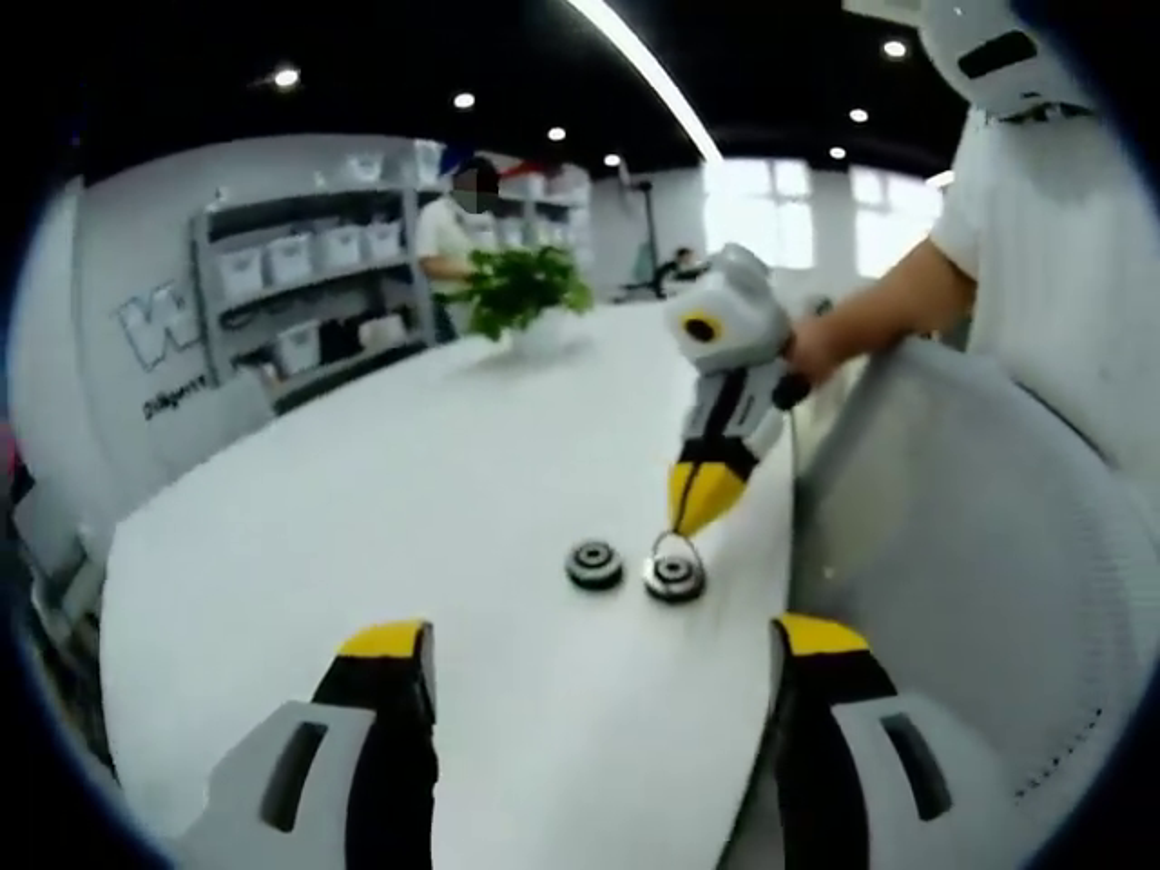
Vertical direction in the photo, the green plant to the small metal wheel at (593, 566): down.
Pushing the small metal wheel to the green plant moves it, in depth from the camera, farther
